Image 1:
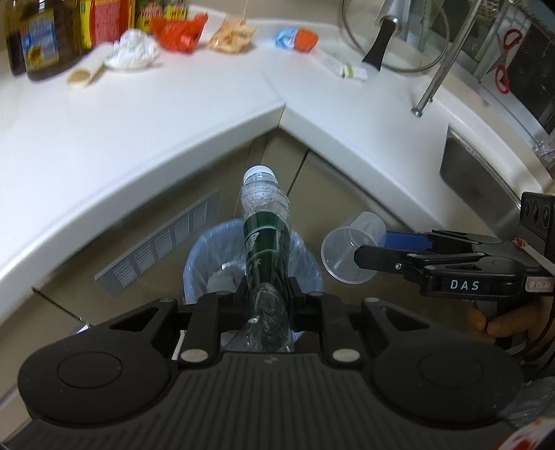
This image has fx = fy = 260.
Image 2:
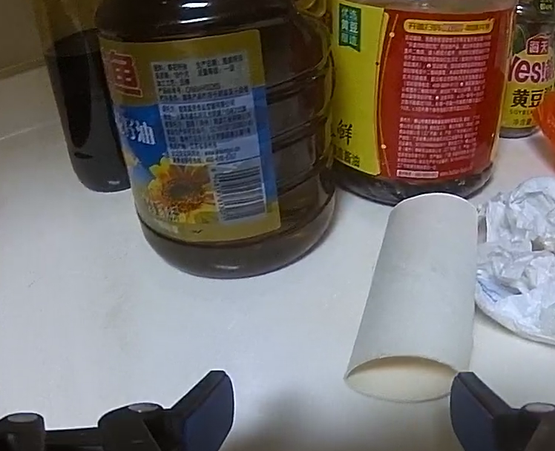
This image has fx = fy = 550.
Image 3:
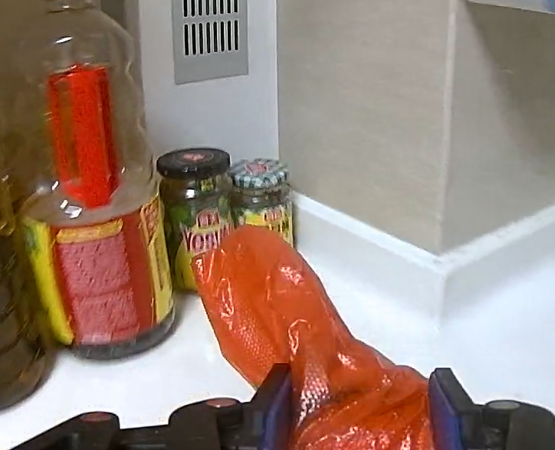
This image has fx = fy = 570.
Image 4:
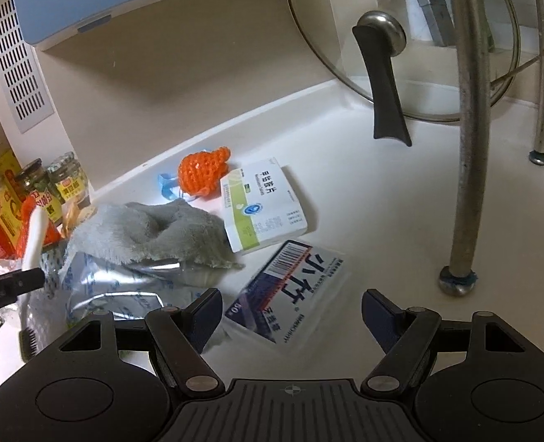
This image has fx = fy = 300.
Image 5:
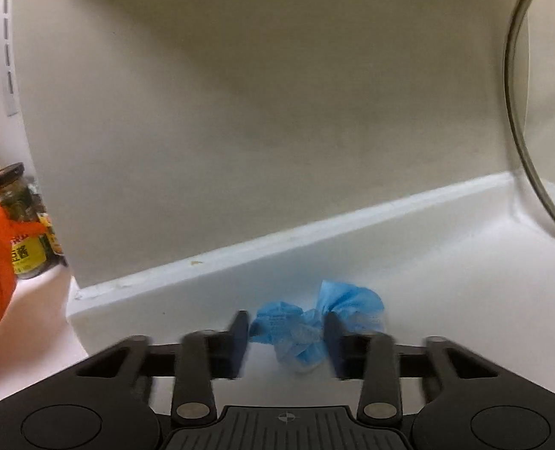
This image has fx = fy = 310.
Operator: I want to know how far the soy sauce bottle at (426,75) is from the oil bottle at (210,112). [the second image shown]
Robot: The distance is about 11.3cm.
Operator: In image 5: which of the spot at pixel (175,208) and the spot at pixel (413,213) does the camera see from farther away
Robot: The more distant is the spot at pixel (413,213).
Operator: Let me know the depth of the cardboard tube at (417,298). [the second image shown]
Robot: Depth: 22.2cm.
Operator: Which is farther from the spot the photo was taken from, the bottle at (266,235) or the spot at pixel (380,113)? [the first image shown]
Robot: The spot at pixel (380,113).
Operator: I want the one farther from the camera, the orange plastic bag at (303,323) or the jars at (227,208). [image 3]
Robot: The jars is further away.
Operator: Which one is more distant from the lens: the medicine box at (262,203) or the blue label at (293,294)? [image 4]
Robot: Farther: the medicine box
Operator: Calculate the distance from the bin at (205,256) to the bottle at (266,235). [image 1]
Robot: It's about 35.0cm.
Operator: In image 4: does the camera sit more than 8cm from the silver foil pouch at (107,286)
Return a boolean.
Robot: true
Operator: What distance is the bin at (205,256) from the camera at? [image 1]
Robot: Estimated at 46.1cm.
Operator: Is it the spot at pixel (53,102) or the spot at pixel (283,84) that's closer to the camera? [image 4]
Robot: The spot at pixel (53,102) is closer to the camera.
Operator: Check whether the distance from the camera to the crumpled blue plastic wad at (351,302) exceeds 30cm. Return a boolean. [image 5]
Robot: false
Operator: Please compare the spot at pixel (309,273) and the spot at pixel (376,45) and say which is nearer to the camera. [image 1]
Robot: The spot at pixel (309,273) is nearer the lens.
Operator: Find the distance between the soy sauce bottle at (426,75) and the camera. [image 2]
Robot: It's 26.6cm away.
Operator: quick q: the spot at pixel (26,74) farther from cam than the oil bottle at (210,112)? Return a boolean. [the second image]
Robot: true
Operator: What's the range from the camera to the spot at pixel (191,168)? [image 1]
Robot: Roughly 26.2cm.
